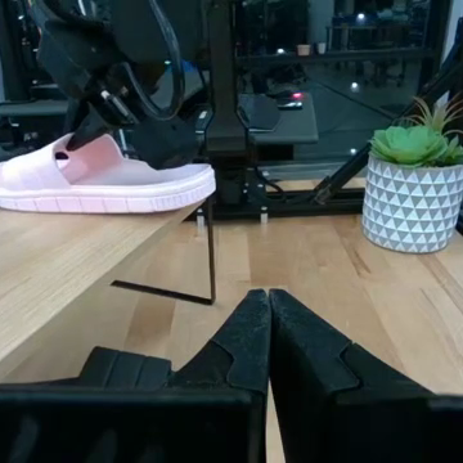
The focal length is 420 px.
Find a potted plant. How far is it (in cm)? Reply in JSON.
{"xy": [416, 169], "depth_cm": 54.5}
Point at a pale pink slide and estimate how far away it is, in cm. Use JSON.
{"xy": [36, 192], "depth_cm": 39.6}
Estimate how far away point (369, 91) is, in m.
3.30
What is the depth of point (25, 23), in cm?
106.4
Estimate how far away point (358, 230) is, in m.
0.67
